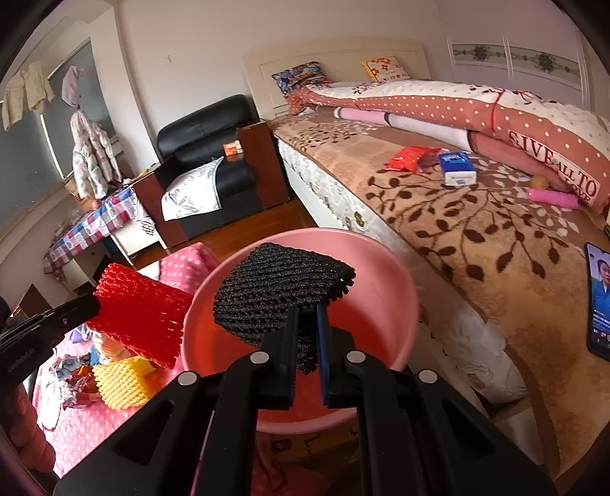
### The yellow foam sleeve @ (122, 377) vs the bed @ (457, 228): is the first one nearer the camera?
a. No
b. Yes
b.

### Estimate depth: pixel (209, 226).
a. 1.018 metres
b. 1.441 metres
b.

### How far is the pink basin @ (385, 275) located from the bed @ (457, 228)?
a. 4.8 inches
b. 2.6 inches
a.

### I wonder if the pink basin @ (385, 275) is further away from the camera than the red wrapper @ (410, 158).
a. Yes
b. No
b.

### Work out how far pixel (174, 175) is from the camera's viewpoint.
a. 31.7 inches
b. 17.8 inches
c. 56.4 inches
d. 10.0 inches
c.

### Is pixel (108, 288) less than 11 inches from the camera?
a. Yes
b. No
a.

